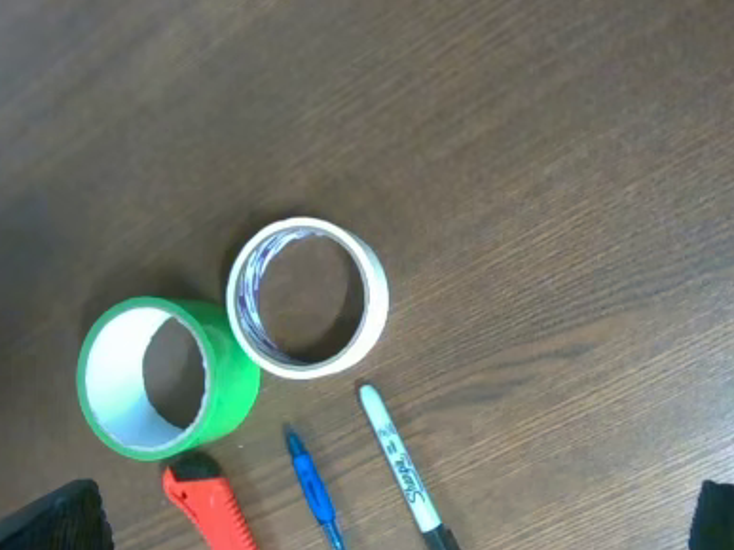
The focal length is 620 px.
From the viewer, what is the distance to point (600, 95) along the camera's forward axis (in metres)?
0.329

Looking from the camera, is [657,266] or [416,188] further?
[416,188]

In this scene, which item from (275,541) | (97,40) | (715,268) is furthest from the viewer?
(97,40)

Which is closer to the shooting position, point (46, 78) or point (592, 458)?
point (592, 458)

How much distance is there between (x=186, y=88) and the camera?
15.97 inches

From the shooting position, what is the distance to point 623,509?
1.023 feet

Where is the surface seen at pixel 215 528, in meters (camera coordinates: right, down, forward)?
(-0.089, 0.150, 0.367)

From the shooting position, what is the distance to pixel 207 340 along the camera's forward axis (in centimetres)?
33.6

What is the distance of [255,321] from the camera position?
372 millimetres

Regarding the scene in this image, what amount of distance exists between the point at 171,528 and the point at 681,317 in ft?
1.070

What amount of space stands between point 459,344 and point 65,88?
0.320 meters

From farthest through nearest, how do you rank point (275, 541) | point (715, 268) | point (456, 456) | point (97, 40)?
point (97, 40) > point (275, 541) > point (456, 456) > point (715, 268)

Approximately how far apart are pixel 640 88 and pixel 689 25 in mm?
41

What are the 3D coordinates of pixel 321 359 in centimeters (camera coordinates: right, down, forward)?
(-2.6, 5.0, 36.6)

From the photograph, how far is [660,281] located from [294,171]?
0.219 meters

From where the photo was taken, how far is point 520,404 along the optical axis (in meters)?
0.331

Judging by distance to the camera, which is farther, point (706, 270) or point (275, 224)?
point (275, 224)

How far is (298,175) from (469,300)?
0.129 metres

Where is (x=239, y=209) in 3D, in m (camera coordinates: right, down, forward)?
(-0.078, -0.040, 0.389)

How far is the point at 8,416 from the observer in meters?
0.431

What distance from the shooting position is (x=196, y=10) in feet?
1.337

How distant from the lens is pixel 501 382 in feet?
1.098

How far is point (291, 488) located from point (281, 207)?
169mm
